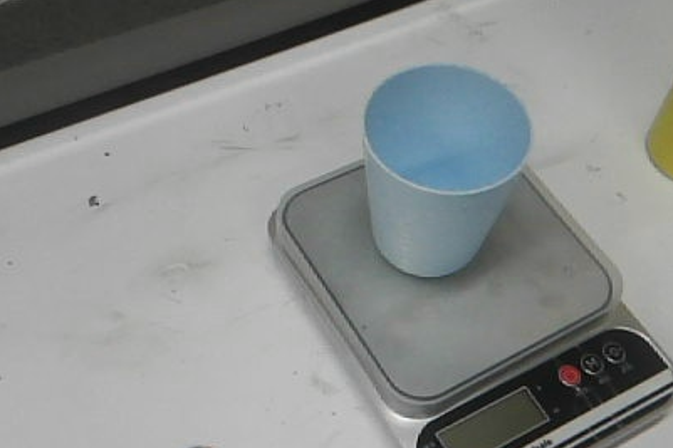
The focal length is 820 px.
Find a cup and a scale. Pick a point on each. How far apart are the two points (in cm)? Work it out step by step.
Cup: at (447, 135), depth ≈ 39.7 cm
Scale: at (511, 358), depth ≈ 40.0 cm
Difference in the image plane ≈ 11.2 cm
Depth difference = 40.0 - 39.7 = 0.3 cm
Total distance = sqrt(difference in the image plane^2 + depth difference^2) = sqrt(11.2^2 + 0.3^2) = 11.2 cm
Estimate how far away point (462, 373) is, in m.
0.39
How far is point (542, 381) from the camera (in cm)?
41.0
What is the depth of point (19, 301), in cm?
43.7
